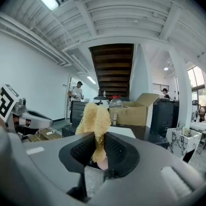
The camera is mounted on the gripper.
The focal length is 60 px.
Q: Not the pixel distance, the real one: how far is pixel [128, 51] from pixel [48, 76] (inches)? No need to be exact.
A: 104 in.
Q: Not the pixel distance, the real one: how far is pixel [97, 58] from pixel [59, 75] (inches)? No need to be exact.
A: 64 in.
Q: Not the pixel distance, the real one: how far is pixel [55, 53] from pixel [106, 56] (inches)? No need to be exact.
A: 63 in.
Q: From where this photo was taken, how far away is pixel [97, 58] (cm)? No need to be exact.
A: 167 cm.
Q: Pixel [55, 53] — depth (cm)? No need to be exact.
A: 124 cm.
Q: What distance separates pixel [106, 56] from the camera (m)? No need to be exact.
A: 1.61 m.
